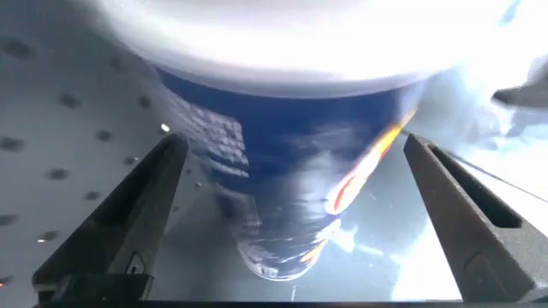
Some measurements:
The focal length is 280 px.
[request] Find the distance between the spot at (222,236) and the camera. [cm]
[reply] 20.4 centimeters
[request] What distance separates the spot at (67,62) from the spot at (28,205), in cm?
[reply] 6.7 centimeters
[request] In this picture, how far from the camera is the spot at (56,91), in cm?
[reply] 11.5 centimeters
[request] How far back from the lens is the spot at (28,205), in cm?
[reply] 12.6 centimeters
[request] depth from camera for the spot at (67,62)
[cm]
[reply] 11.4 centimeters
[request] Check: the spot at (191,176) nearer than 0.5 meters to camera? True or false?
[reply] true
